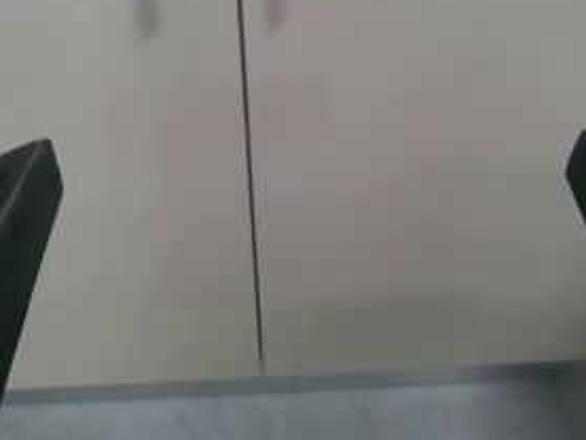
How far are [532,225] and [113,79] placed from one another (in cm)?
34.8

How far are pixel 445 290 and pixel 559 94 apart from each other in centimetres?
21.2

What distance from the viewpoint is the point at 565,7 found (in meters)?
0.429

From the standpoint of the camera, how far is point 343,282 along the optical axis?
60.2cm

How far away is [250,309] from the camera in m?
0.621

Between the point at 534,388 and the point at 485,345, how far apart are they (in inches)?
7.06

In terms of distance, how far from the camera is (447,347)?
682 millimetres

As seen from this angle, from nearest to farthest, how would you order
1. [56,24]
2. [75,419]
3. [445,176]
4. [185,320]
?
[56,24] < [445,176] < [185,320] < [75,419]

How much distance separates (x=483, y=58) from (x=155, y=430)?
549mm

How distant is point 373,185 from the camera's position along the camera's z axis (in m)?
0.524

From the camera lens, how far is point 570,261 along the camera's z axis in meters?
0.603

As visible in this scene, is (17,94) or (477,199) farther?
(477,199)

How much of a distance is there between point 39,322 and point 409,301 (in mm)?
334

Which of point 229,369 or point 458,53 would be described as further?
point 229,369

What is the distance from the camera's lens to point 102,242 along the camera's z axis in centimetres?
54.7

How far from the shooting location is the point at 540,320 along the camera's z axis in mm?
663

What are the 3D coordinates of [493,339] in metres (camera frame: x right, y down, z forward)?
(0.192, 0.114, 0.677)

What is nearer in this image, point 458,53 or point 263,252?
point 458,53

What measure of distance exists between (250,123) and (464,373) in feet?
1.555

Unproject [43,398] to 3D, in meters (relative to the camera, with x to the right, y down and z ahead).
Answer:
(-0.289, 0.206, 0.793)

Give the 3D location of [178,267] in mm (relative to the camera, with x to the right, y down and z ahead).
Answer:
(-96, 39, 576)

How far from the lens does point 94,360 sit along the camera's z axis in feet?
2.169

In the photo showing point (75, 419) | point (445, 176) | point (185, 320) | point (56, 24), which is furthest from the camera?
point (75, 419)
